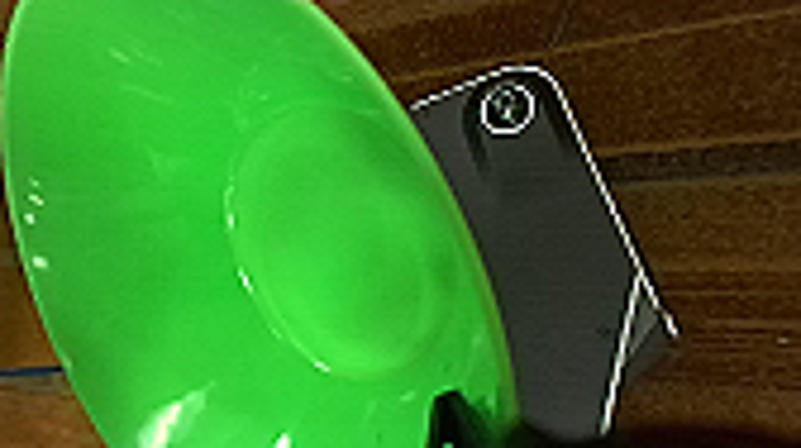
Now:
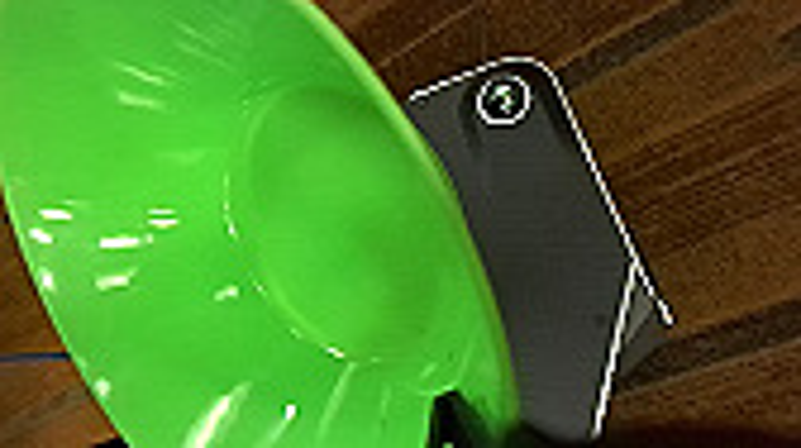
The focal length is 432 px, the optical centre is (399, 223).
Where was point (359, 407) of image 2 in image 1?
out of view
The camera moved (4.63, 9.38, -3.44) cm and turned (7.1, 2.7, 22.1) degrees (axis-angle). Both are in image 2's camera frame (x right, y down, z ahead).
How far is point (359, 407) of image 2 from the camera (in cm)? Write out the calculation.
Match in image 1: out of view, so can't triangulate
Depth ≈ 16.6 cm
